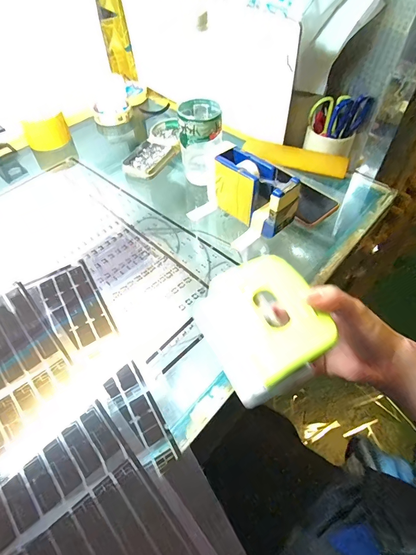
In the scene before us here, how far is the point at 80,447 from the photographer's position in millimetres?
299

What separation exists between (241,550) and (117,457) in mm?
126

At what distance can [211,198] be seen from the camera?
501 mm

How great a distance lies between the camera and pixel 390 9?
1.533ft

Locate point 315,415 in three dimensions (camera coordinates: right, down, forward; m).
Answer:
(0.353, 0.453, 1.065)

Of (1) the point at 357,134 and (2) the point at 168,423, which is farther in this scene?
(1) the point at 357,134

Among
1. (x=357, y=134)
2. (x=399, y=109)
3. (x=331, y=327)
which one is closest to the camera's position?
(x=331, y=327)

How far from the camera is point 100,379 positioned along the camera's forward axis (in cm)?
33.5

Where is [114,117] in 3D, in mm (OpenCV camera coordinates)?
(-195, -334, 680)

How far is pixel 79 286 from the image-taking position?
41.3cm

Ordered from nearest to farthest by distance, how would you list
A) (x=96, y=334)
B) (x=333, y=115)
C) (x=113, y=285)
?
(x=96, y=334), (x=113, y=285), (x=333, y=115)

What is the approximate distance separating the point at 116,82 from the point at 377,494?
86.0 cm

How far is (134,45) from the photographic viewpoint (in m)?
0.720

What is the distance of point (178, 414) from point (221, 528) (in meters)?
0.098

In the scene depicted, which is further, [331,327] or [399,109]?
[399,109]

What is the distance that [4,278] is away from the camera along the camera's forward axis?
42.7 cm

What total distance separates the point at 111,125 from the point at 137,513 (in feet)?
2.225

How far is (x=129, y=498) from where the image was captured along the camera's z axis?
0.903 feet

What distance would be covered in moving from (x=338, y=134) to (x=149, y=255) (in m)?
0.400

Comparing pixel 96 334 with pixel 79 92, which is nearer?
pixel 96 334

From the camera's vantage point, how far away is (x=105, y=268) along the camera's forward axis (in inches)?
16.94

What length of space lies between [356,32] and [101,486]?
0.682m

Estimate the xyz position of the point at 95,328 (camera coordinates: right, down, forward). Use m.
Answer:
(-0.129, 0.059, 0.374)
